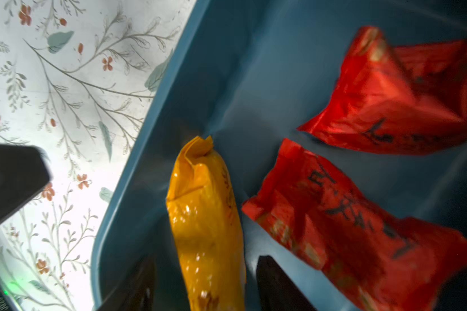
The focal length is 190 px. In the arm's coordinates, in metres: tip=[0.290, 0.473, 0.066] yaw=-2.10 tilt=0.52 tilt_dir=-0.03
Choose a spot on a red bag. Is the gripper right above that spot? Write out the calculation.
Red bag: pixel (407, 105)
Spot straight below the gripper: (226, 227)
Error right in the picture ≈ 0.087 m
Error up in the picture ≈ 0.073 m
Picture right, in the arm's axes = (cos(yaw), sin(yaw)) = (cos(-2.10), sin(-2.10)) = (-0.505, -0.863)
Picture up, in the arm's axes = (-sin(yaw), cos(yaw)) = (0.863, -0.505)
Move = error right × picture right + error up × picture up = 0.087 × (-0.505, -0.863) + 0.073 × (0.863, -0.505) = (0.019, -0.112) m
New position = tip + move = (0.290, 0.473) + (0.019, -0.112) = (0.309, 0.361) m
Distance to move = √(0.019² + (-0.112)²) = 0.114 m
Lined up (within 0.02 m)? 0.114 ≥ 0.02, so no
